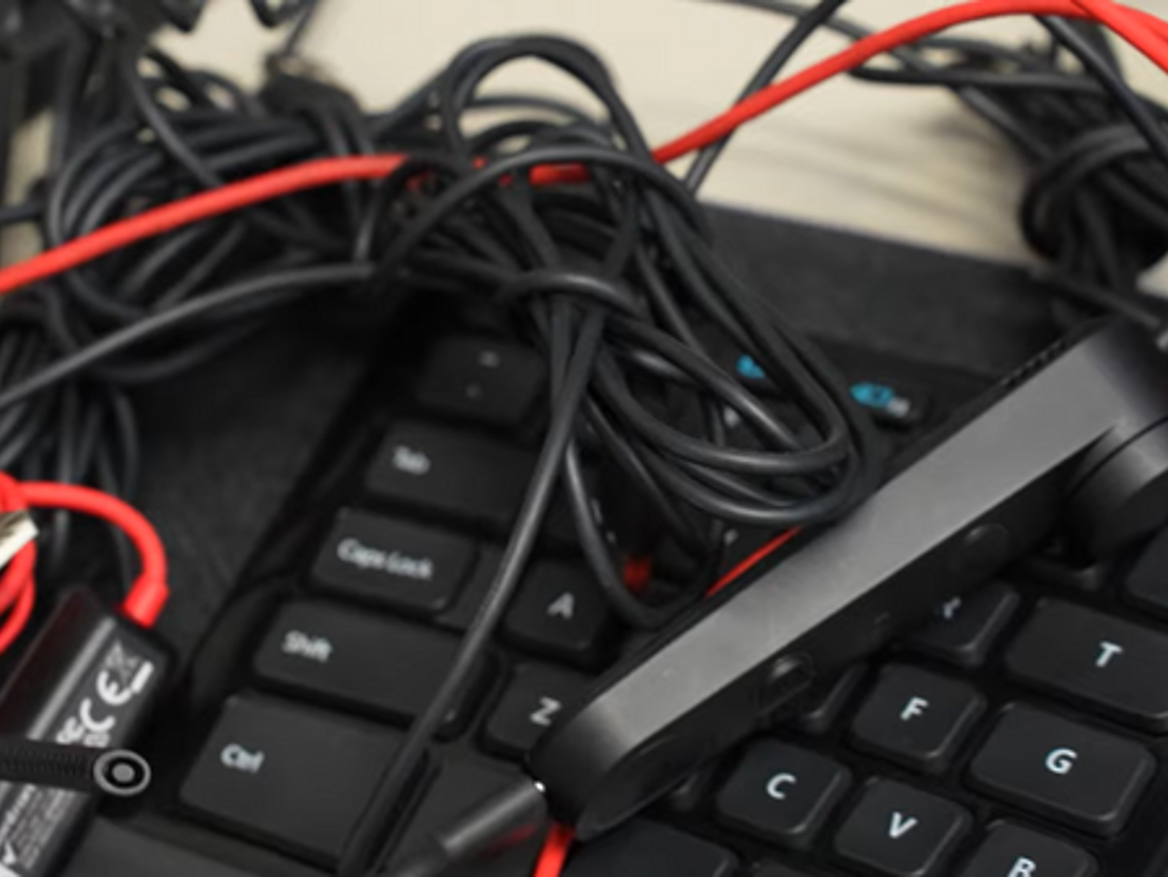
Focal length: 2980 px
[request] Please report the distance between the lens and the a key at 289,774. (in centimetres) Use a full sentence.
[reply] The z-distance from the camera to the a key at 289,774 is 34.0 cm.
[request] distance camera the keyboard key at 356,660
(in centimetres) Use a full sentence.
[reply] Seen from the camera, the keyboard key at 356,660 lies at a depth of 34.8 cm.
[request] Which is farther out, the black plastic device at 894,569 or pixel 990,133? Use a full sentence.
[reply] Measured from the camera, the farther of the black plastic device at 894,569 and pixel 990,133 is pixel 990,133.
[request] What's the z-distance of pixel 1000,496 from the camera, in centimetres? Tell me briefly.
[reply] Pixel 1000,496 appears at a camera distance of 32.9 cm.
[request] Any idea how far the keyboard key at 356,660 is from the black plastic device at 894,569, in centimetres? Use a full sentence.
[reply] The straight-line distance between the keyboard key at 356,660 and the black plastic device at 894,569 is 6.5 cm.
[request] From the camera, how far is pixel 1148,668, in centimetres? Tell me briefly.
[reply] Pixel 1148,668 is at a depth of 33.0 cm.
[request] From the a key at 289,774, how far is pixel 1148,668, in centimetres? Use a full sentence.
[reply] The distance from the a key at 289,774 to pixel 1148,668 is 9.7 cm.
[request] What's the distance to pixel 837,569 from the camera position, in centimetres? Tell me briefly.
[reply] The image puts pixel 837,569 at a depth of 32.7 cm.
